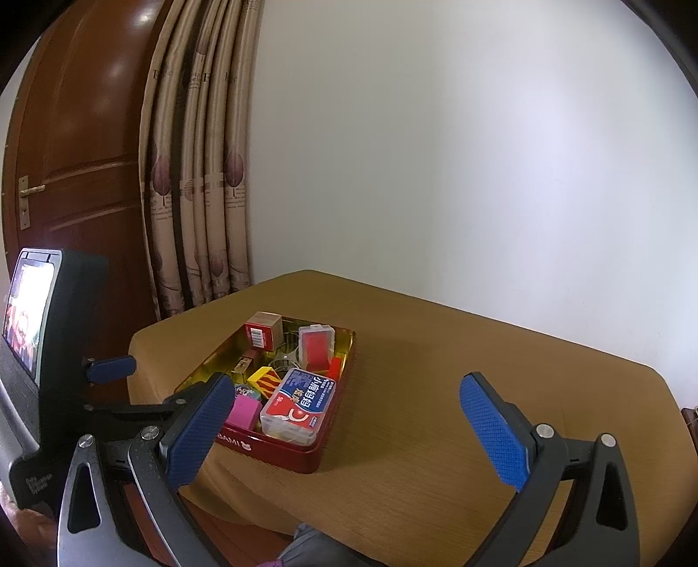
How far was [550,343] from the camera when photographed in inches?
20.26

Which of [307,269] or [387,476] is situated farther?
[307,269]

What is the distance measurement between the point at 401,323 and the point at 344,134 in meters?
0.558

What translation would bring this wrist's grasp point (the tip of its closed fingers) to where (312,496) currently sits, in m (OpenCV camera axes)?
(-0.038, 0.169, 0.088)

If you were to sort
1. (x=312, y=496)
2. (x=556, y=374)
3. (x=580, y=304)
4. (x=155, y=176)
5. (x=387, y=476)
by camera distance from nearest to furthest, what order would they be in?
1. (x=312, y=496)
2. (x=387, y=476)
3. (x=556, y=374)
4. (x=580, y=304)
5. (x=155, y=176)

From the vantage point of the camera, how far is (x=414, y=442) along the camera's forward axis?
11.44 inches

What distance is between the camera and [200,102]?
679mm

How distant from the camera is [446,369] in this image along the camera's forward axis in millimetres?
435

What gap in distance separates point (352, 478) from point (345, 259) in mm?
650

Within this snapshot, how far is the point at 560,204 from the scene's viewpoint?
44.8 cm

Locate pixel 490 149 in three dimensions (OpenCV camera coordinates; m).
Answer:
(0.332, -0.341, 0.500)

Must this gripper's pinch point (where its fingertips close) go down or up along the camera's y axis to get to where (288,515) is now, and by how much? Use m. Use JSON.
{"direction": "down", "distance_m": 0.181}

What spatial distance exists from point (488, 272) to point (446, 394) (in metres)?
0.359

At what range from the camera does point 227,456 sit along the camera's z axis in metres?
0.248

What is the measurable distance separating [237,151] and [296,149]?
0.279 m

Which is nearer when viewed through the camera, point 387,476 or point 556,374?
point 387,476

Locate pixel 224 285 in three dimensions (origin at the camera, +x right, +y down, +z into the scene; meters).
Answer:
(-0.500, -0.039, 1.001)

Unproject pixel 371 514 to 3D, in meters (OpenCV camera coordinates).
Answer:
(0.022, 0.216, 0.200)

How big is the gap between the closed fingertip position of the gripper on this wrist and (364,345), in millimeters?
368

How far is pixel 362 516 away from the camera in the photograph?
19.8 cm

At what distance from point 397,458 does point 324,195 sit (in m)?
0.730

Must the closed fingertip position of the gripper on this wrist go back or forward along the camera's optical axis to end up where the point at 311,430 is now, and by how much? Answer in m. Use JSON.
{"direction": "forward", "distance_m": 0.118}

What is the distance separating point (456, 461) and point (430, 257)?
51.3 centimetres

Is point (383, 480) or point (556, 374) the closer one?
point (383, 480)

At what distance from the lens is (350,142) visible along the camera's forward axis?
68.9cm

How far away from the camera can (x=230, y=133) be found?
0.829 metres

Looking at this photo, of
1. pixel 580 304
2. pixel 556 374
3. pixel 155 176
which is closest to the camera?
pixel 556 374
